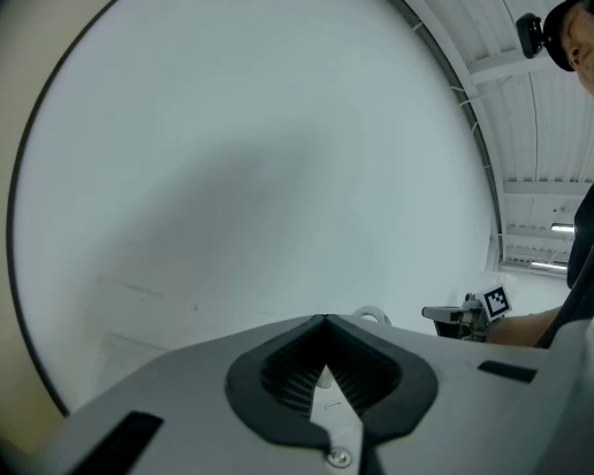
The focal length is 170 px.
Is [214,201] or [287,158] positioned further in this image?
[287,158]

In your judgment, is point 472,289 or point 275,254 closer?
point 275,254

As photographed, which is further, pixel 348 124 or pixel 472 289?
pixel 472 289

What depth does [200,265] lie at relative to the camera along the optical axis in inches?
12.91

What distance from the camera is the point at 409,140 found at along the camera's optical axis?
57.9 cm

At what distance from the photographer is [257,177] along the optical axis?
1.178 ft

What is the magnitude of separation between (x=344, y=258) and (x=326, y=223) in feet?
0.38

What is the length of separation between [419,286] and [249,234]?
0.80 m

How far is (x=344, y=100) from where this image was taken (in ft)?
1.41

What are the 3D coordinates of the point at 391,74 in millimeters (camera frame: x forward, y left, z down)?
(515, -389, -723)

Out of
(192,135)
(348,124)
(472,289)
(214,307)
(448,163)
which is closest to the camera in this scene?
(192,135)

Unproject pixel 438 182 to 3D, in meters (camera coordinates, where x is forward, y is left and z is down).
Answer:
(0.717, -0.737, -0.294)

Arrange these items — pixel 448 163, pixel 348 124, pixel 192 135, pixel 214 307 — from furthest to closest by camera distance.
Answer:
pixel 448 163 > pixel 348 124 > pixel 214 307 > pixel 192 135

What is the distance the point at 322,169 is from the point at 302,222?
0.15 meters

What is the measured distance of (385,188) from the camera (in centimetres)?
52.9

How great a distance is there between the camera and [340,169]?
1.458 feet

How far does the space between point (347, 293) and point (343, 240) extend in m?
0.16

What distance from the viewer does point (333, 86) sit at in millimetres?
409

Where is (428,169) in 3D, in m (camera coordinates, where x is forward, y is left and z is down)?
(0.664, -0.628, -0.331)

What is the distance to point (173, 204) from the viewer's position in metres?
0.30

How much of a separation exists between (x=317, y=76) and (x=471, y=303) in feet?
2.29

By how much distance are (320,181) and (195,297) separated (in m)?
0.38

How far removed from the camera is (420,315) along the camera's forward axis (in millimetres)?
746
